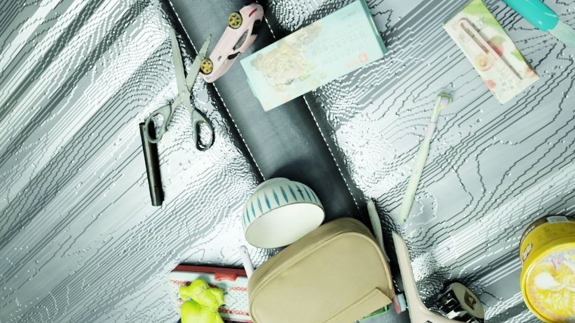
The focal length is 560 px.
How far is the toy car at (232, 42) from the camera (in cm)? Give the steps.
Endpoints: (256, 3), (210, 82)
True size ≈ 12.0 cm
Apparent size = √((256 − 210)² + (82 − 3)²) = 91 px
Distance = focal length × true size ÷ apparent size = 560 × 12.0 ÷ 91 = 73.8 cm
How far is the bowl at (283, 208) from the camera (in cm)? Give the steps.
Endpoints: (242, 212), (324, 212)
True size ≈ 11.6 cm
Apparent size = 324 − 242 = 82 px
Distance = focal length × true size ÷ apparent size = 560 × 11.6 ÷ 82 = 79.2 cm
